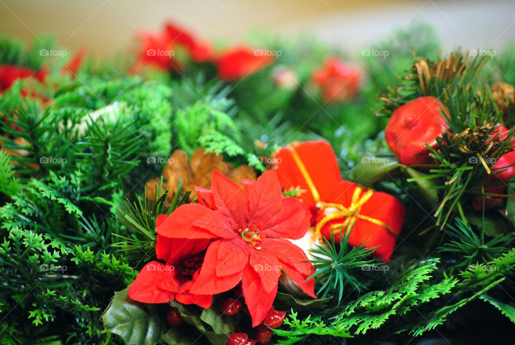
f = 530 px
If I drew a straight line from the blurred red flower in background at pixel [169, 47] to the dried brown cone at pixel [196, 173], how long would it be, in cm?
around 16.5 cm

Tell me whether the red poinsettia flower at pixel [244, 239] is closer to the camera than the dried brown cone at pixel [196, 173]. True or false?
true

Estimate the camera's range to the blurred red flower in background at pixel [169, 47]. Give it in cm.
around 39.0 cm

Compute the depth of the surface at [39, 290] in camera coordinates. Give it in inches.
around 8.6 in

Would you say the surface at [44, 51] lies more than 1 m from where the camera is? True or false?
false

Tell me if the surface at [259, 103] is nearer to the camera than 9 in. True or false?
false

